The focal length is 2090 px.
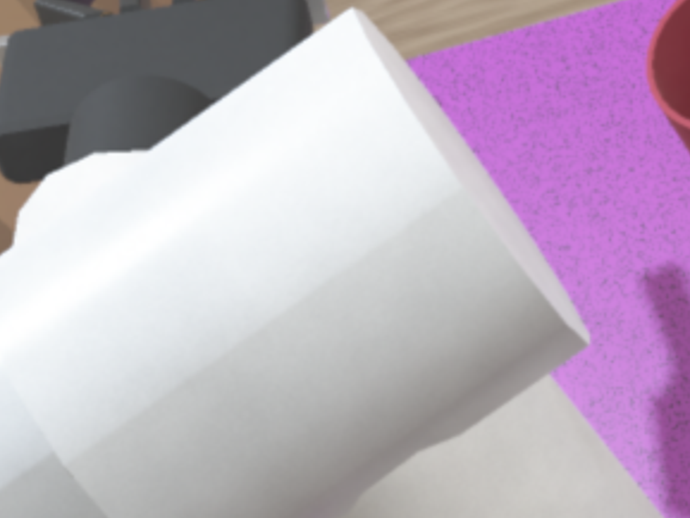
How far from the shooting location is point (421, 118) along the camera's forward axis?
18.40 inches

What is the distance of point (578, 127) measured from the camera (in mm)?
1041

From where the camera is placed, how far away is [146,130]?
673 millimetres

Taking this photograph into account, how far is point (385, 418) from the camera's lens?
1.544ft
